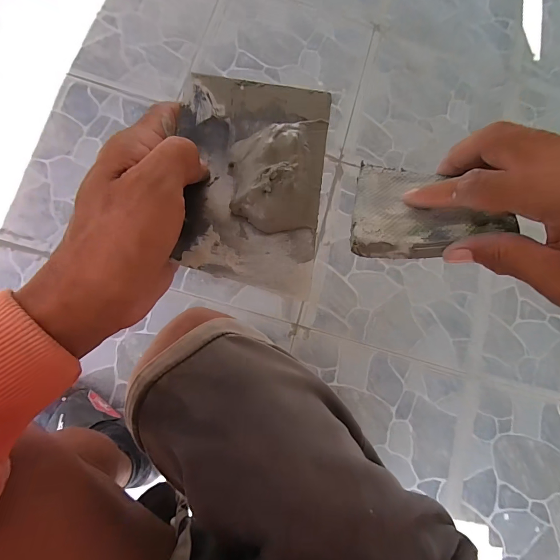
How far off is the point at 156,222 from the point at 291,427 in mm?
167

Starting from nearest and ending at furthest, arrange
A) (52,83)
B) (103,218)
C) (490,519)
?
1. (103,218)
2. (490,519)
3. (52,83)

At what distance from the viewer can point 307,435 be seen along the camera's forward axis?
0.24 meters

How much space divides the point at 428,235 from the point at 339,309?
0.50m

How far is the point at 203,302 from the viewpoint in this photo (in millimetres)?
676

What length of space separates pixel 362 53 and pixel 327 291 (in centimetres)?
61.2

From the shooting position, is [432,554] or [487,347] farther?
[487,347]

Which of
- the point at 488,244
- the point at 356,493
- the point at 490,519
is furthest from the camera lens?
the point at 490,519

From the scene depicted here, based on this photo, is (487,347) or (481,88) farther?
(481,88)

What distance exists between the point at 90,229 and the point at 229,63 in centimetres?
79.6

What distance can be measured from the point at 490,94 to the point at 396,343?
26.56 inches

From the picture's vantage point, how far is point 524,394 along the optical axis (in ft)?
2.32

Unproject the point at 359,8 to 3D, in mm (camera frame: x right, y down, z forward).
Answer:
(204, -693, 827)

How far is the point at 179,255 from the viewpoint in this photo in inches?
7.26

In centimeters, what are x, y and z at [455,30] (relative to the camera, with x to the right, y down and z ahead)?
(45.6, -64.8, 84.0)

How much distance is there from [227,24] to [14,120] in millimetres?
549

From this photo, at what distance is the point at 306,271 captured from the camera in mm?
196

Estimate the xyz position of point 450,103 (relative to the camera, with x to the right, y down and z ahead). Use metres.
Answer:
(0.422, -0.437, 0.801)

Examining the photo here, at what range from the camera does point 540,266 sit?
0.17 meters

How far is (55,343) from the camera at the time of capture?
147mm

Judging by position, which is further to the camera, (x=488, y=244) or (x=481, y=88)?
(x=481, y=88)

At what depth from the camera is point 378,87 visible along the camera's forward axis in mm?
799

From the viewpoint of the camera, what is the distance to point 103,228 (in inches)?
5.68
